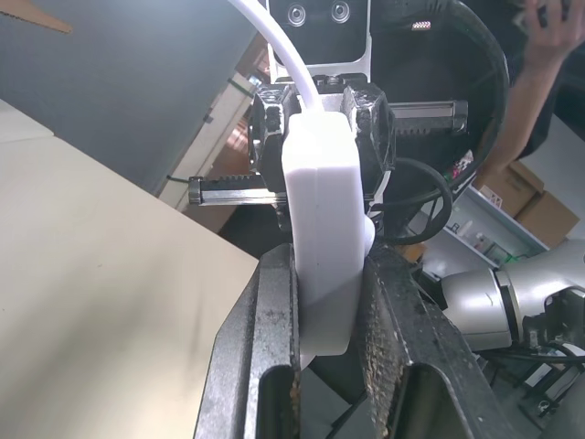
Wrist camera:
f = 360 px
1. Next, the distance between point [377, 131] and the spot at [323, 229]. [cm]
3.1 cm.
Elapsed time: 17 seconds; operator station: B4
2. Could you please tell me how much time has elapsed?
The elapsed time is 17 seconds.
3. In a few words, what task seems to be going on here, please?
Holding a white corded device
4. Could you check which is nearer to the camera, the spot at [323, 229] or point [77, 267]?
The spot at [323, 229].
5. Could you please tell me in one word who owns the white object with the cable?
Unknown
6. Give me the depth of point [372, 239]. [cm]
8.5 cm.
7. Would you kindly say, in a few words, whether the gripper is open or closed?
Closed on an object
